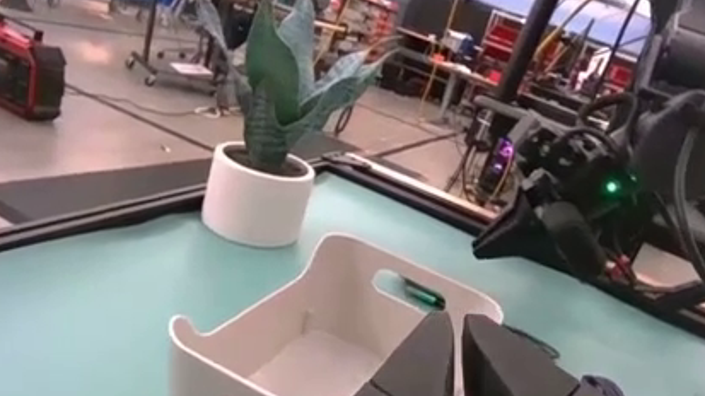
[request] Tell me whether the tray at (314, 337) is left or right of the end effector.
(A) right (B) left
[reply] (B) left
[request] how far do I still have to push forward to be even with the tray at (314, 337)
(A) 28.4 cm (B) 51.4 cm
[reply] (A) 28.4 cm
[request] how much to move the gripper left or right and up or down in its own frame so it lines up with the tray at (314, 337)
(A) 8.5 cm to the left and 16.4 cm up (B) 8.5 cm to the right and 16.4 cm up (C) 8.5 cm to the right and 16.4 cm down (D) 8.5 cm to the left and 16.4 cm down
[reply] (D) 8.5 cm to the left and 16.4 cm down
